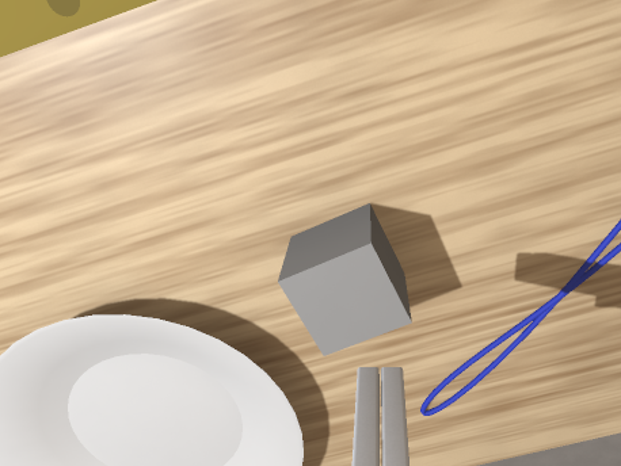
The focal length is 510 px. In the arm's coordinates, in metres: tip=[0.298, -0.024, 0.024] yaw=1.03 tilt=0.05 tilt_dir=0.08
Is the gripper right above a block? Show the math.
Block: at (345, 281)
Going straight down, the gripper lands at: (375, 276)
Offset right in the image ≈ -0.015 m
Offset up in the image ≈ -0.002 m
Image right, in the arm's axes = (cos(yaw), sin(yaw)) = (cos(1.03), sin(1.03)) = (0.515, 0.857)
Image up, in the arm's axes = (-sin(yaw), cos(yaw)) = (-0.857, 0.515)
Move = offset right * image right + offset up * image up = -0.015 * (0.515, 0.857) + (-0.002) * (-0.857, 0.515) = (-0.006, -0.014) m
Goal = tip + move = (0.298, -0.024) + (-0.006, -0.014) = (0.292, -0.038) m
Distance to move = sqrt((-0.006)^2 + (-0.014)^2) = 0.015 m
Lined up (within 0.02 m)? 0.015 < 0.02, so yes
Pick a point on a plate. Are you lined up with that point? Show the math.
Plate: at (140, 431)
Going straight down, the gripper lands at: (375, 276)
Offset right in the image ≈ -0.162 m
Offset up in the image ≈ -0.148 m
Image right, in the arm's axes = (cos(yaw), sin(yaw)) = (cos(1.03), sin(1.03)) = (0.515, 0.857)
Image up, in the arm's axes = (-sin(yaw), cos(yaw)) = (-0.857, 0.515)
Move = offset right * image right + offset up * image up = -0.162 * (0.515, 0.857) + (-0.148) * (-0.857, 0.515) = (0.043, -0.215) m
Goal = tip + move = (0.298, -0.024) + (0.043, -0.215) = (0.341, -0.239) m
Distance to move = sqrt(0.043^2 + (-0.215)^2) = 0.219 m
Lined up (within 0.02 m)? 0.219 >= 0.02, so no
